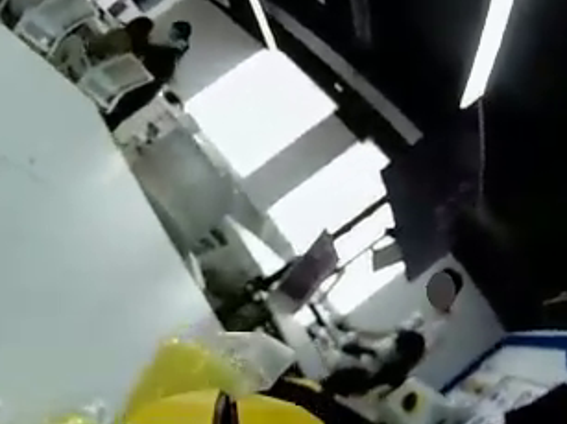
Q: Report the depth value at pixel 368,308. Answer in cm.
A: 452.2 cm
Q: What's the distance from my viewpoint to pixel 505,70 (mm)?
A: 2407 mm
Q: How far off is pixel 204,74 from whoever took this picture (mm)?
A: 5733 mm
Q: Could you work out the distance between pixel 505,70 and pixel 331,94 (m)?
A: 3.312 m
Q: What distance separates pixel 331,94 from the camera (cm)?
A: 551.2 cm
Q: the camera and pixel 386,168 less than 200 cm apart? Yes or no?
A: yes
